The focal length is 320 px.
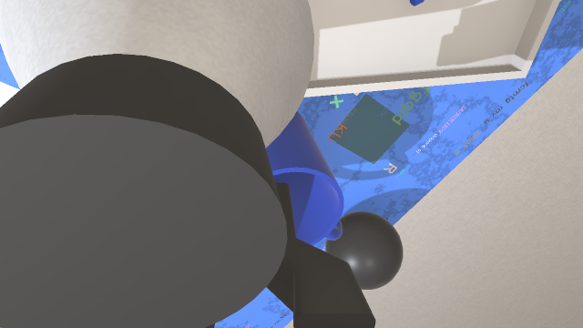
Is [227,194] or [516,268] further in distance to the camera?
[516,268]

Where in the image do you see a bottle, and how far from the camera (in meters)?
(144, 158), 0.024 meters

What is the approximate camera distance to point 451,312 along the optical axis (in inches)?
91.92

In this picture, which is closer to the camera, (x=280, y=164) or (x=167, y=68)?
(x=167, y=68)

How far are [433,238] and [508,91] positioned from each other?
5.368 ft

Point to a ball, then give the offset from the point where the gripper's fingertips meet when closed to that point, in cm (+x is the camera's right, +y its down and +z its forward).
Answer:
[368, 249], offset (7.5, 5.5, 14.7)

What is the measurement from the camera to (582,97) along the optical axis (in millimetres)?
1359

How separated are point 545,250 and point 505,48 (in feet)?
8.05

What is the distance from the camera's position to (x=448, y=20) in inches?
8.74

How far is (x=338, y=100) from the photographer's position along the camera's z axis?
24.4 cm

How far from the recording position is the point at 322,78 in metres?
0.23

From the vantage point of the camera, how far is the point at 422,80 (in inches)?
9.08

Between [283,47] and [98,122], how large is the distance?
0.04 m

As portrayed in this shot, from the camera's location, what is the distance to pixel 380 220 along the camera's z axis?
0.937 ft

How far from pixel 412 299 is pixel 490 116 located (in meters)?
2.12

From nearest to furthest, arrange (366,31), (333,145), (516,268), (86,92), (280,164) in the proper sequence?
1. (86,92)
2. (280,164)
3. (366,31)
4. (333,145)
5. (516,268)

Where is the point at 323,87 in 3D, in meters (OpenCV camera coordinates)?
(0.022, -0.051, 0.217)

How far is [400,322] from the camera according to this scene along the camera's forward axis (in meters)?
2.26

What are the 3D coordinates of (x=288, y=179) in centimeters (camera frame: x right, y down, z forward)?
(-0.3, 1.3, 25.9)
